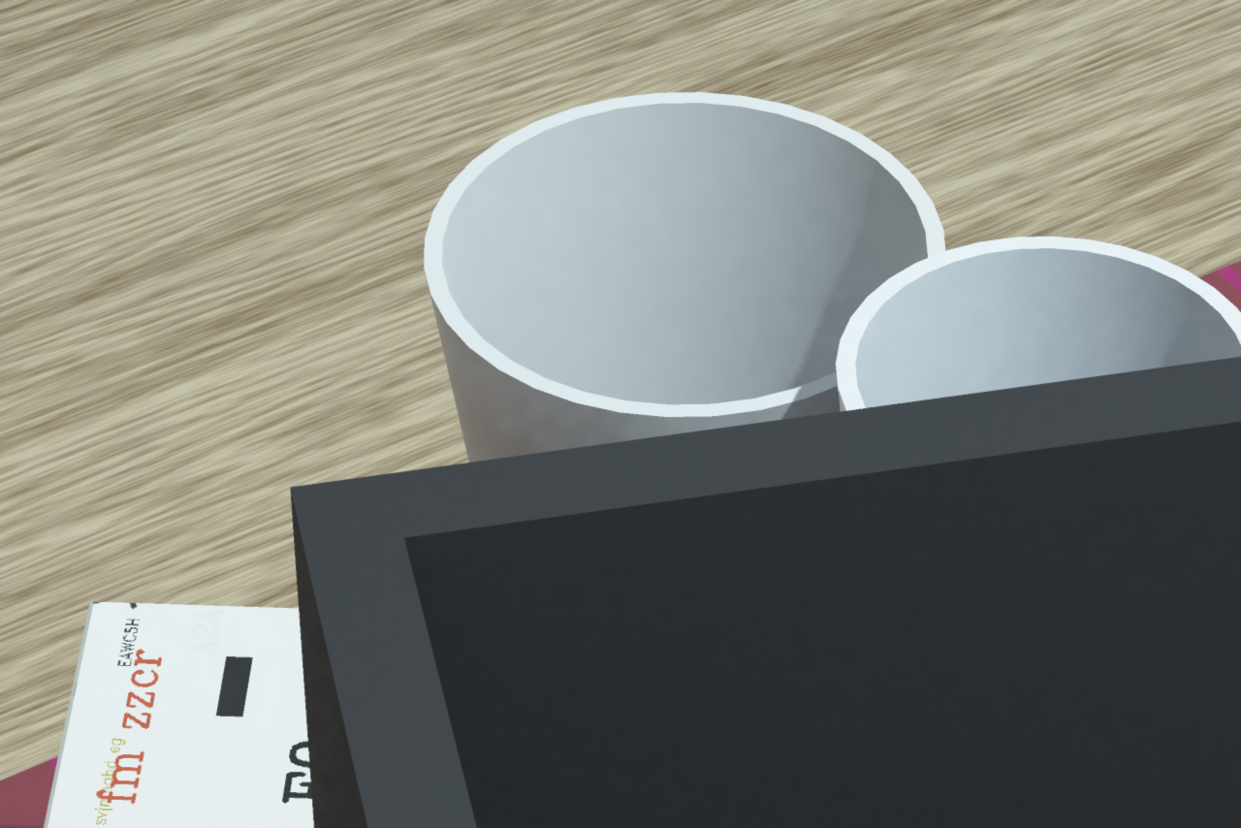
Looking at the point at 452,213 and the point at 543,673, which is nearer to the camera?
the point at 543,673

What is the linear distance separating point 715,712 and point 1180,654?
66 millimetres

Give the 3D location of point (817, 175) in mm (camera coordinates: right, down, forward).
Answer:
(34, -41, 884)

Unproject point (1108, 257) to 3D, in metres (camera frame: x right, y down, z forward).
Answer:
(0.077, -0.025, 0.820)

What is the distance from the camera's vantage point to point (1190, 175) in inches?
84.93

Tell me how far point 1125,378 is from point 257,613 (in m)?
0.176

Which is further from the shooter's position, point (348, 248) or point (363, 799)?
point (348, 248)

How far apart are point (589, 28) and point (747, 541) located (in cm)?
156.0

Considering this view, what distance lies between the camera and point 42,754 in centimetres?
190.1

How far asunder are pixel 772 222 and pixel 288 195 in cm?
127.3

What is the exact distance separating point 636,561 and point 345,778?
5.4 centimetres

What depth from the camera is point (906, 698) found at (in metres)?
0.718

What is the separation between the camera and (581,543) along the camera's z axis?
688 millimetres

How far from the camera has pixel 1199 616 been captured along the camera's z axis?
0.719 meters

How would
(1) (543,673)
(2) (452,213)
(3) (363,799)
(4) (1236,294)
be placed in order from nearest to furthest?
(3) (363,799)
(1) (543,673)
(2) (452,213)
(4) (1236,294)

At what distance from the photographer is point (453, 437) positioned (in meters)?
2.035

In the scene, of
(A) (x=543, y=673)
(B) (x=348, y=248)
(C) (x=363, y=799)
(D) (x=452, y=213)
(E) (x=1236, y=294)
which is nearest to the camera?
(C) (x=363, y=799)

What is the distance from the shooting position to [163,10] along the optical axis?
88.80 inches

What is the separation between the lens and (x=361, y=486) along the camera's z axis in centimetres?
68.9

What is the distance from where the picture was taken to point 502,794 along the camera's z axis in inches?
28.12

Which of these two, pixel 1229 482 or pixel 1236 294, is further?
pixel 1236 294

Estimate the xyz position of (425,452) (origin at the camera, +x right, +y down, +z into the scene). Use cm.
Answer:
(-7.6, 1.5, 202.8)

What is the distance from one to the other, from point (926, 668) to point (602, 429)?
125mm
